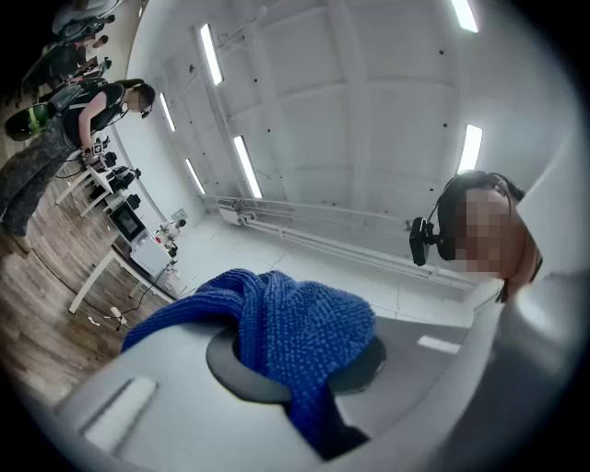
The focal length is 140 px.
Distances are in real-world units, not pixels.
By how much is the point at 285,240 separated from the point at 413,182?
10.031 ft

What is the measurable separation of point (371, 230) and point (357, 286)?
1.10 meters

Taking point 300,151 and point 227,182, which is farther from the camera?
point 227,182

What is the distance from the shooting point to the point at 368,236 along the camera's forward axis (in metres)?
2.81

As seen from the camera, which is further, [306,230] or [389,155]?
[306,230]

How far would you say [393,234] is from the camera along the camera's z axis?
7.774 ft

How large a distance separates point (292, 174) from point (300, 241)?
153.2 centimetres

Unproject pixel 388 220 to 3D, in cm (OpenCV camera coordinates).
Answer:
(192.0, -23.6, 240.8)

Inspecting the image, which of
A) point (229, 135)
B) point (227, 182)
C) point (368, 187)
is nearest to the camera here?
point (368, 187)

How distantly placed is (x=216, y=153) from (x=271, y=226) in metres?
2.79

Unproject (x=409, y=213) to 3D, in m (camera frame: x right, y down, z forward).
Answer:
(2.350, -0.384, 2.252)

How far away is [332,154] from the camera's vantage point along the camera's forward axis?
2.37 m

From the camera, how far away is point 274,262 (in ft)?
10.19

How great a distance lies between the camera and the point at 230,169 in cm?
358.4

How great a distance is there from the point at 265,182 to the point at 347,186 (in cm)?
205.6

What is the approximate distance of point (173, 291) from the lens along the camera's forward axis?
3.700 ft

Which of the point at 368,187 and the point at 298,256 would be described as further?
the point at 298,256

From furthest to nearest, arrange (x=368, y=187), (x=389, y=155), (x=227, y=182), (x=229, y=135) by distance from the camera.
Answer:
1. (x=227, y=182)
2. (x=229, y=135)
3. (x=368, y=187)
4. (x=389, y=155)

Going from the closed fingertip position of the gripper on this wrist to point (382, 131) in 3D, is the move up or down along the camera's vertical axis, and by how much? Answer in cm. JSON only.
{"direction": "up", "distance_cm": 168.2}

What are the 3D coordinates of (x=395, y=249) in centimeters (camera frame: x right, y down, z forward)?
(217.6, 34.9, 250.7)

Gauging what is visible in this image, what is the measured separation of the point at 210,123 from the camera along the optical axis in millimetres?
2766

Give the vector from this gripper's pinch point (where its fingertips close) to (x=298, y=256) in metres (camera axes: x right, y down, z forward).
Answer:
(0.152, 0.489, 2.988)

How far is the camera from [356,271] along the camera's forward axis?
254.2 centimetres

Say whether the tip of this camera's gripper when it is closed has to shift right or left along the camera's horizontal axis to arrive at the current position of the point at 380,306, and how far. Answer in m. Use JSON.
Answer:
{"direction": "right", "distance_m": 1.479}

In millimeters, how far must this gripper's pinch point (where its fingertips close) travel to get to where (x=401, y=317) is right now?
2709

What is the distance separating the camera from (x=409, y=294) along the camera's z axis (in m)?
1.91

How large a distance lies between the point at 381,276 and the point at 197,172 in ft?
20.01
